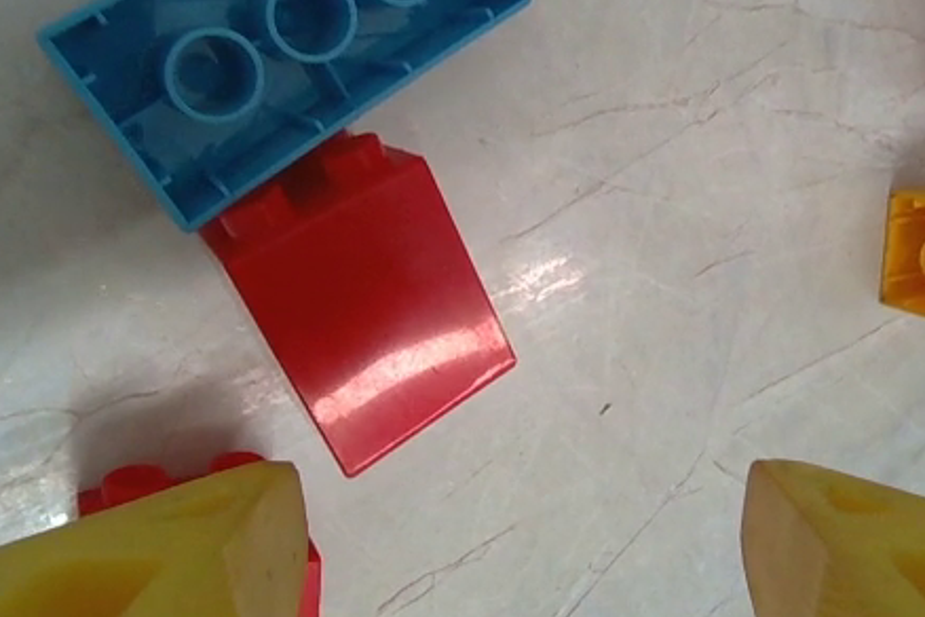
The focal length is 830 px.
**Question:** If the camera turned away from the upturned blue brick @ (286,43) by mistake, from which edge of the view would the upturned blue brick @ (286,43) leave, left or right?
**Answer:** Left.

**Question:** With a gradient filter shading the upper part of the frame, which of the red sloped brick @ (362,305) or the upturned blue brick @ (286,43) receives heavier shading?
**Answer:** The upturned blue brick.

